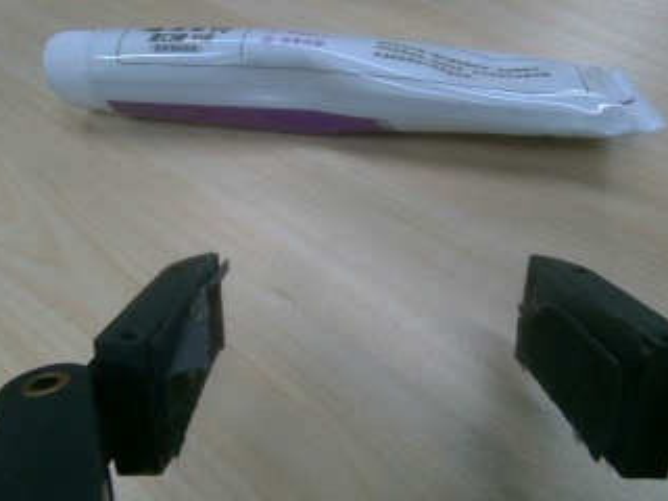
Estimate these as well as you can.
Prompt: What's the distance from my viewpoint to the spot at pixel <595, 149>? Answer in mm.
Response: around 146 millimeters

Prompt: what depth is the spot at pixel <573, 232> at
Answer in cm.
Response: around 13.3 centimeters

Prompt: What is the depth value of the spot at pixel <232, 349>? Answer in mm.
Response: around 129 millimeters

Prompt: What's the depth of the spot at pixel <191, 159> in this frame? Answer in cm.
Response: around 16.5 centimeters

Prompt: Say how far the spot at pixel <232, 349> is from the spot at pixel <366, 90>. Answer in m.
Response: around 0.088 meters

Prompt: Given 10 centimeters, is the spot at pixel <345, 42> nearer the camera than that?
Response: no

